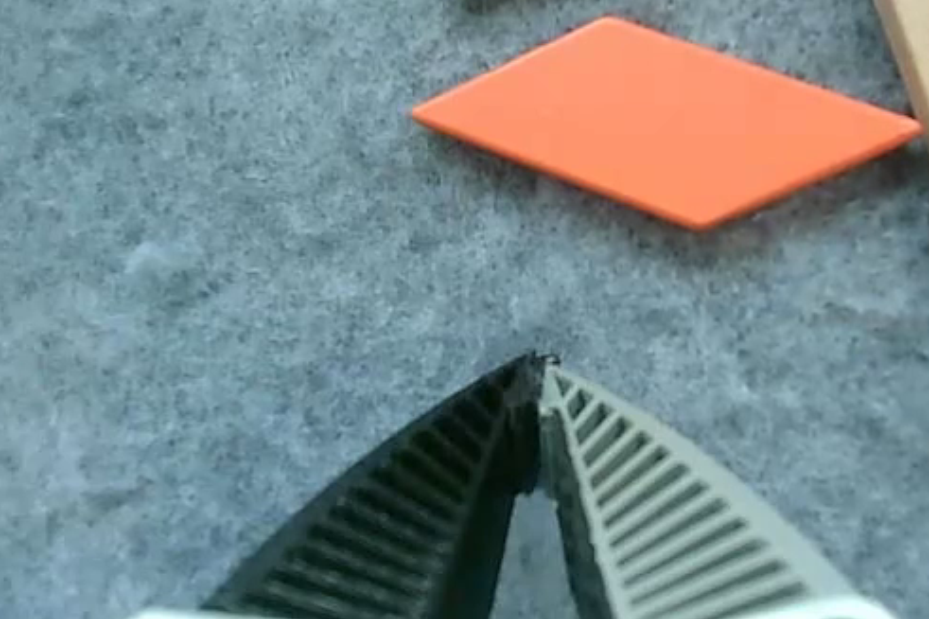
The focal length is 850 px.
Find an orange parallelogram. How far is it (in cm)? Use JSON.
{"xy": [636, 114], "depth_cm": 12.4}
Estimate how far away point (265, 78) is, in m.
0.143
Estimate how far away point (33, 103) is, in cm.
15.1
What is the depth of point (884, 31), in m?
0.128
